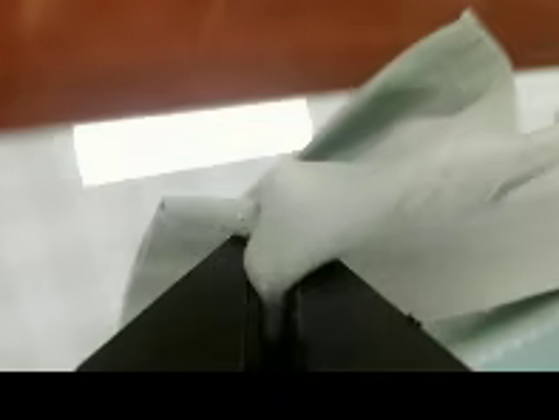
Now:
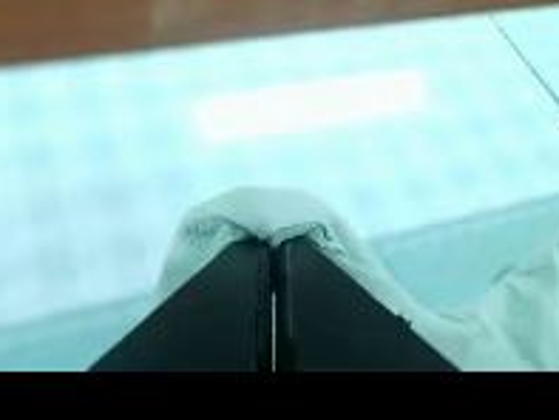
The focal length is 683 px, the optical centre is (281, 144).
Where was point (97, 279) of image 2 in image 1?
out of view
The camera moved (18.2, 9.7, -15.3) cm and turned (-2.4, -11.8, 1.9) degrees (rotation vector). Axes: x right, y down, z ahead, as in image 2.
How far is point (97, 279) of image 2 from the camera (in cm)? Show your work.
Same point in image 1: out of view, so can't triangulate
Estimated depth ≈ 72.9 cm
